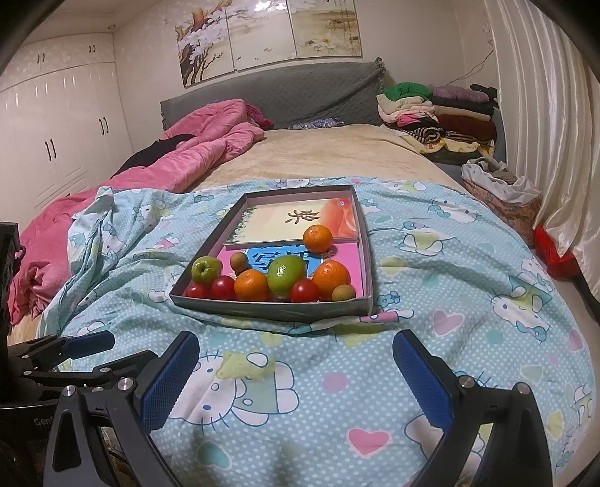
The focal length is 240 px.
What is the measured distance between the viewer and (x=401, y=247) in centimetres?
29.0

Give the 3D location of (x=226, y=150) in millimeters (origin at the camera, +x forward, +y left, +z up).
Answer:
(1040, 349, 457)

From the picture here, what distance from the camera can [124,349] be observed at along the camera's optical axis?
0.198m

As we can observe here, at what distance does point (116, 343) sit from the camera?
0.206 m

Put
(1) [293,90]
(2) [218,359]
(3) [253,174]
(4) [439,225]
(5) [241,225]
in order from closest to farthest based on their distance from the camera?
(2) [218,359] < (4) [439,225] < (5) [241,225] < (3) [253,174] < (1) [293,90]

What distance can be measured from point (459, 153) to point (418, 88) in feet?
1.811

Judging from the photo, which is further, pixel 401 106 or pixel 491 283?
pixel 401 106

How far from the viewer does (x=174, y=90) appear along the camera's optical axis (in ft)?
6.125

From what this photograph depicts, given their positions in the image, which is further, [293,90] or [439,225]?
[293,90]

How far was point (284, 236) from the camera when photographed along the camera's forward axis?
0.352 m

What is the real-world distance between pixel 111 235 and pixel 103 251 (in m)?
0.043

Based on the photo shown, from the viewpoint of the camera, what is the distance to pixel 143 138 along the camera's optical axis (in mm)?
2129

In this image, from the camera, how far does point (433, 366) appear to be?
0.231 ft

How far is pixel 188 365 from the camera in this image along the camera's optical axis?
89 mm

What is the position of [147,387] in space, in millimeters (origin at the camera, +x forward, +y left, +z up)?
(56, 52, -48)

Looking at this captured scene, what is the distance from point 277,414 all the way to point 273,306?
10.0 centimetres

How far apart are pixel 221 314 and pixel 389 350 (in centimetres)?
17.4

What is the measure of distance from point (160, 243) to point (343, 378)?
39.7 cm

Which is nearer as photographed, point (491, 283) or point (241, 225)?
point (491, 283)

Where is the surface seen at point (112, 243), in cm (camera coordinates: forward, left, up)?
(37.1, 38.4, 1.0)

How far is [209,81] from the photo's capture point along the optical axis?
1.856 meters

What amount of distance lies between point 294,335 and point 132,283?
0.298 m

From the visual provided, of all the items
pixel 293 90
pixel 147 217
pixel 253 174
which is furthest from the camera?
pixel 293 90
